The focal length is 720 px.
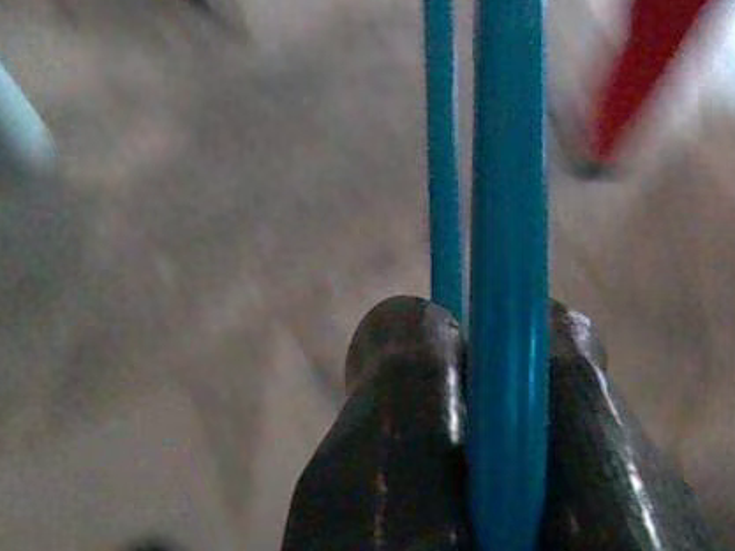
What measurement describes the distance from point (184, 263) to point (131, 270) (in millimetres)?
49

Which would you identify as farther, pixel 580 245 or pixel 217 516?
pixel 580 245

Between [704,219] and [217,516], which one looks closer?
[217,516]

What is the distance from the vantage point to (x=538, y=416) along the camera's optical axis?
2.40 inches

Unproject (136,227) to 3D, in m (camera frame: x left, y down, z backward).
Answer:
(0.226, -0.046, -0.723)

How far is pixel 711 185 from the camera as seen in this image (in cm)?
90.7

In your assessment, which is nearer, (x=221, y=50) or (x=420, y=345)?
(x=420, y=345)

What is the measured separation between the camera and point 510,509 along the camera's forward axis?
0.194ft

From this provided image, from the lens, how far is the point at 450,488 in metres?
0.060

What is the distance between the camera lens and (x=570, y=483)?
59 mm

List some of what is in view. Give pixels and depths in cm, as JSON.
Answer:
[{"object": "blue bars", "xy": [510, 229], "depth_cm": 6.6}]

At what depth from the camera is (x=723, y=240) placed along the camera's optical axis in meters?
0.885

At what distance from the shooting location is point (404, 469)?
6.0 centimetres

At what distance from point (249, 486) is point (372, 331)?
0.615 metres

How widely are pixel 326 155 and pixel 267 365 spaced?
24.7 cm

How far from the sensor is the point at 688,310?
2.748 feet

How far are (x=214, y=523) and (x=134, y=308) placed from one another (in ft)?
0.700

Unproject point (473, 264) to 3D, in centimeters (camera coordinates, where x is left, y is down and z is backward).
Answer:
(-1.0, -0.1, -6.8)
